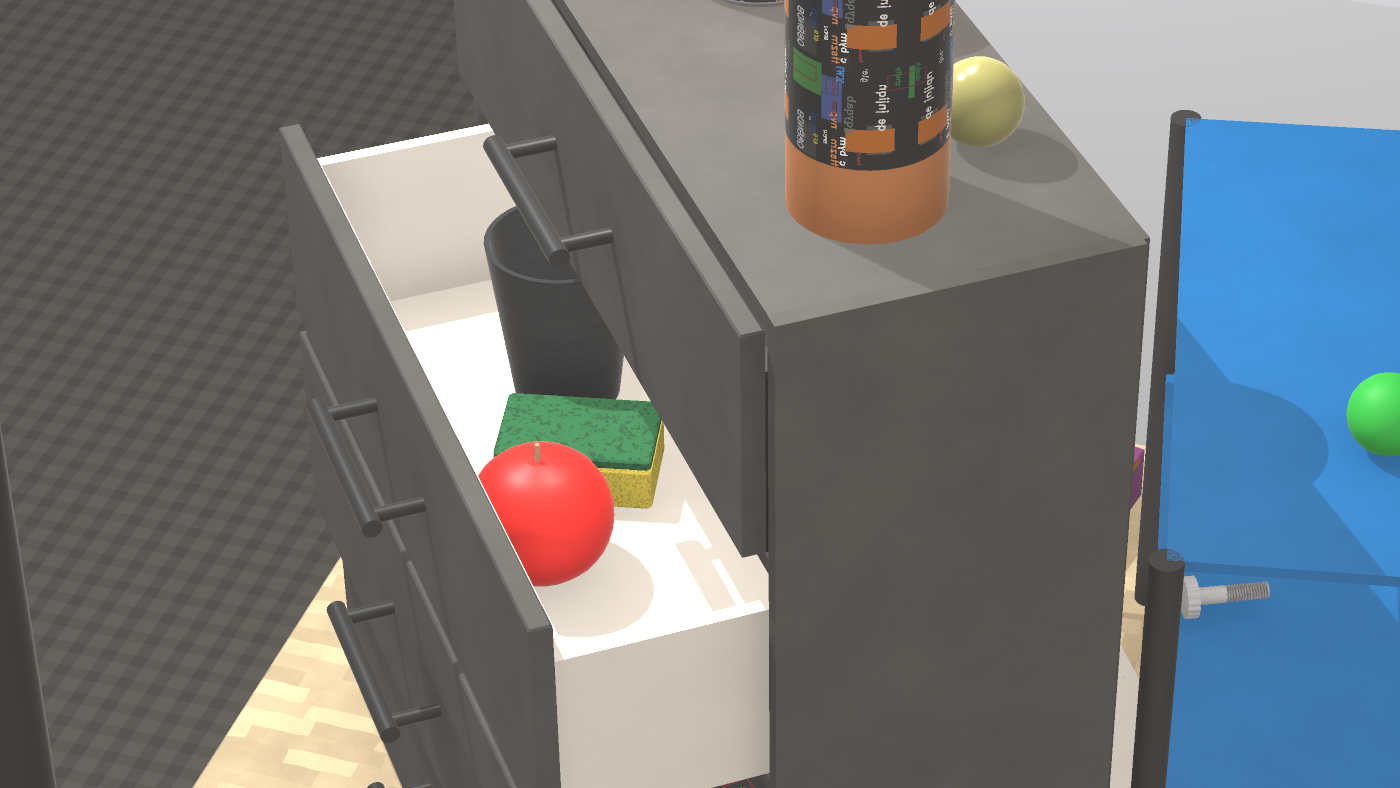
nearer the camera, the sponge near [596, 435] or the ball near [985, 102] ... The ball
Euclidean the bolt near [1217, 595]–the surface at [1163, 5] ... 0.5 meters
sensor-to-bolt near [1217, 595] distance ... 2.0 meters
